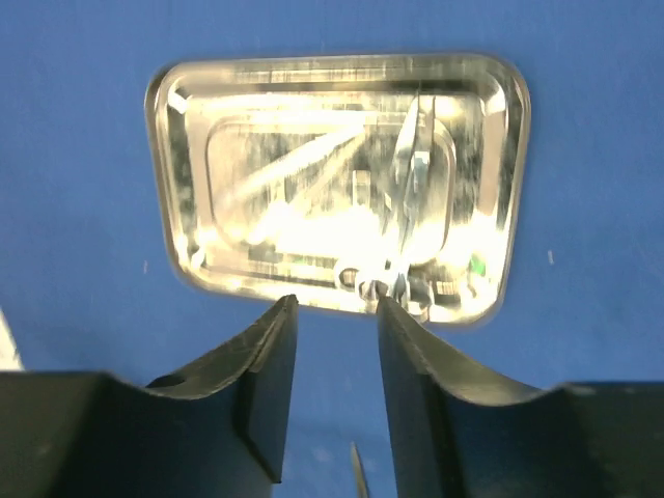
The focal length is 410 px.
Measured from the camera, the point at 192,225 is 311 millimetres away.
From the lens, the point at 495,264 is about 253 millimetres away.
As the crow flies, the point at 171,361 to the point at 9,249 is 197 millimetres.
